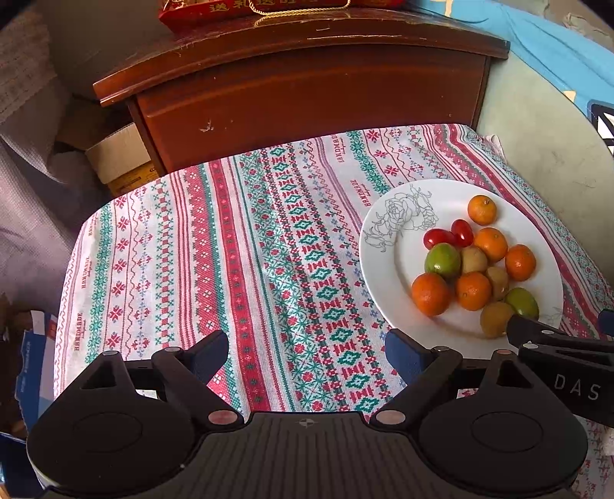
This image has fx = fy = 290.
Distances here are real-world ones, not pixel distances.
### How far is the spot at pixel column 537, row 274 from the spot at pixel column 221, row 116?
35.0 cm.

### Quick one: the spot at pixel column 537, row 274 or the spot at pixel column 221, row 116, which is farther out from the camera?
The spot at pixel column 221, row 116.

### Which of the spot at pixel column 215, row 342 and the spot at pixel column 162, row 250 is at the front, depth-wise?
The spot at pixel column 215, row 342.

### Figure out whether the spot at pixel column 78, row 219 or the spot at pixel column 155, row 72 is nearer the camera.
The spot at pixel column 155, row 72.

